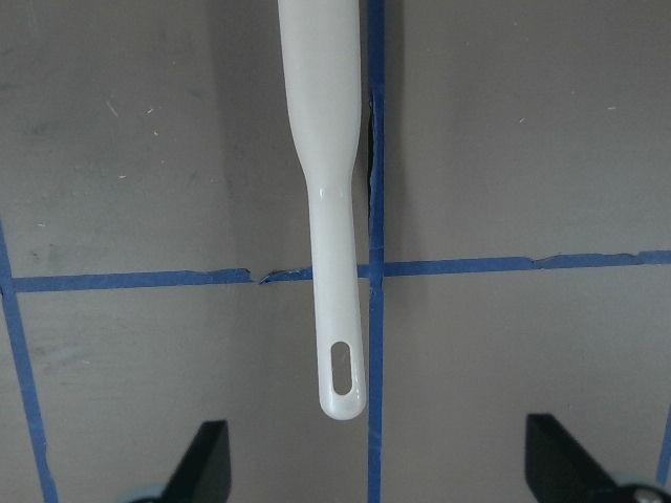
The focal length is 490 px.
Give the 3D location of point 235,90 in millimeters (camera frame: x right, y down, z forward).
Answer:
(-60, -96, 287)

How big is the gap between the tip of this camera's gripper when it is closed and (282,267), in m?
0.17

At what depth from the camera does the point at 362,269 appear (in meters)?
0.32

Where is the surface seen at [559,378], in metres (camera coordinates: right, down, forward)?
(0.165, 0.093, 0.361)

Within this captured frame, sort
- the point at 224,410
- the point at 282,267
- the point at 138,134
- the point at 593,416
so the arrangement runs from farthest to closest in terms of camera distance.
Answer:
the point at 593,416 → the point at 224,410 → the point at 282,267 → the point at 138,134

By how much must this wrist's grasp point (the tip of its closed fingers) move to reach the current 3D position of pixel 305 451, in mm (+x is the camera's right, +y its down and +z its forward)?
(-35, 89, 200)

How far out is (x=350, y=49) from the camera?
0.24m

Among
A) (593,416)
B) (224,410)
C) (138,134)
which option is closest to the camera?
(138,134)

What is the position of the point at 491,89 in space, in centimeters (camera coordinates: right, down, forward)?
(9.5, -10.0, 29.8)

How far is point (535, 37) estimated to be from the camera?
11.50 inches

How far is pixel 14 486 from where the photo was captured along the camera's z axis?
1.138ft

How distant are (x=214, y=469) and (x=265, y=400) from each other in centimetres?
22.2

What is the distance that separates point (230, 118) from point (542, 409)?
0.30 m

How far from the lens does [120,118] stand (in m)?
0.29

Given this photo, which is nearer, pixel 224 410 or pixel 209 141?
pixel 209 141

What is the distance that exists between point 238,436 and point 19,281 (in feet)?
0.59

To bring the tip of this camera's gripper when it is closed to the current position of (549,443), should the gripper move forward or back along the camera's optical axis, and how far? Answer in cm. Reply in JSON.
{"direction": "back", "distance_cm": 3.3}

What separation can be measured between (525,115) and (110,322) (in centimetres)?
29.8

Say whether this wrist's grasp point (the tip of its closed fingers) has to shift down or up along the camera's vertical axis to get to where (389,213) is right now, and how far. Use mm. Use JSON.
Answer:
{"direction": "up", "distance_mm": 84}

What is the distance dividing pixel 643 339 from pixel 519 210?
0.472ft

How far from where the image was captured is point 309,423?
1.160 feet

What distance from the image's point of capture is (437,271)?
329mm

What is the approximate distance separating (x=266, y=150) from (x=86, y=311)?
158 millimetres

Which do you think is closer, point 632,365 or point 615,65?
point 615,65

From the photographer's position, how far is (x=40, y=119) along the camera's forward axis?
282 millimetres

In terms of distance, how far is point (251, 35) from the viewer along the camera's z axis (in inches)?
10.99

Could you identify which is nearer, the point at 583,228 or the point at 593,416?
the point at 583,228
